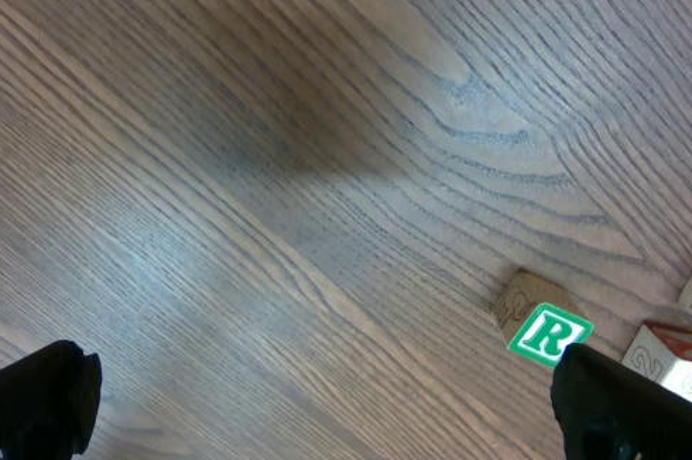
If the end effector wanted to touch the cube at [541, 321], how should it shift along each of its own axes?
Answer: Right 10.9 cm; down 7.0 cm; forward 9.8 cm.
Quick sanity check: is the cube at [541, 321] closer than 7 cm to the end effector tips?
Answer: No.
